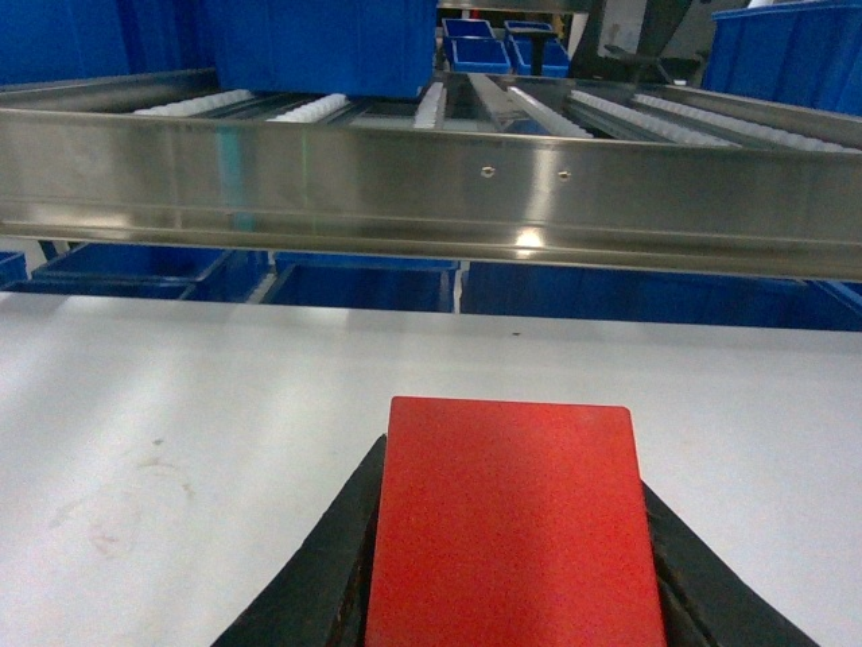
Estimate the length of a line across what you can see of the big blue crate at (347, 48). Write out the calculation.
Actual span ≈ 33.4 cm
Edge pixels: (214, 48), (434, 48)
Span in pixels = 434 − 214 = 220 px
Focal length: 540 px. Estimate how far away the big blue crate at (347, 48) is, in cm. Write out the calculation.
Distance from the camera = focal length × actual span / span in pixels = 540 × 33.4 / 220 = 82.0 cm
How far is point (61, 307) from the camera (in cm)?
51.4
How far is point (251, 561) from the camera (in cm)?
32.0
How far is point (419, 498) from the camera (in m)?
0.072
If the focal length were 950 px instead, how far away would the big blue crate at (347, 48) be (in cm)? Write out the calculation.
Distance from the camera = focal length × actual span / span in pixels = 950 × 33.4 / 220 = 144.2 cm
